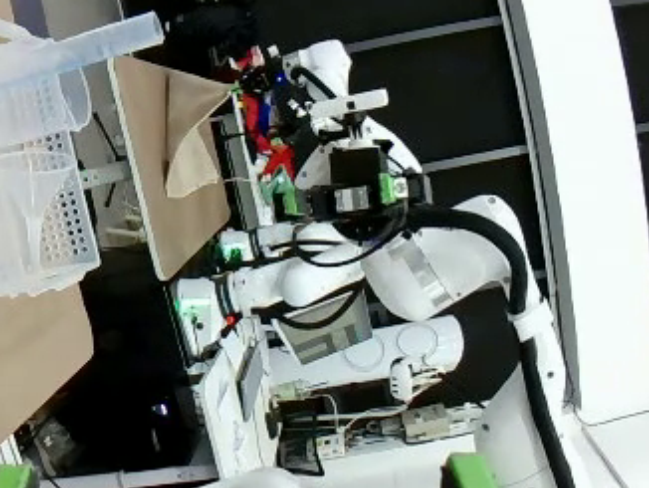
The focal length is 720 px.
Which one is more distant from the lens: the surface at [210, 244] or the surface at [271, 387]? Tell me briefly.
My answer is the surface at [271, 387].
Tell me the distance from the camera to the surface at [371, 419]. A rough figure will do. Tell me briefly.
I'd say 486 centimeters.
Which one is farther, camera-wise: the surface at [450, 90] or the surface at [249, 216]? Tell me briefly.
The surface at [450, 90], by depth.
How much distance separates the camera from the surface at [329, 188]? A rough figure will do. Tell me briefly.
Roughly 68 centimeters.
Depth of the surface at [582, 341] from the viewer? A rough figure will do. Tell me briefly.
473 centimeters or so.
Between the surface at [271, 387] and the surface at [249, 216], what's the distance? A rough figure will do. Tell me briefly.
Close to 113 centimeters.
